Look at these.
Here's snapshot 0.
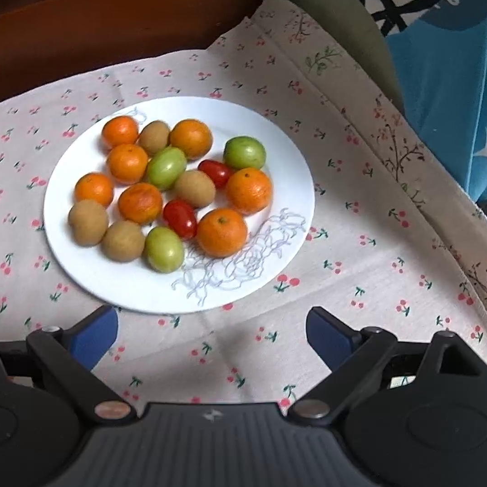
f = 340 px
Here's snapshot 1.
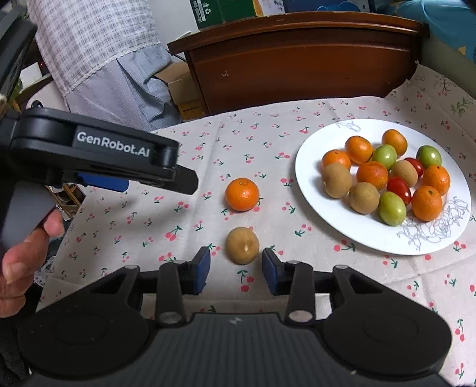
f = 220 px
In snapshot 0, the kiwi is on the left.
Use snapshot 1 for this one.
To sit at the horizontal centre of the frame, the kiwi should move left.
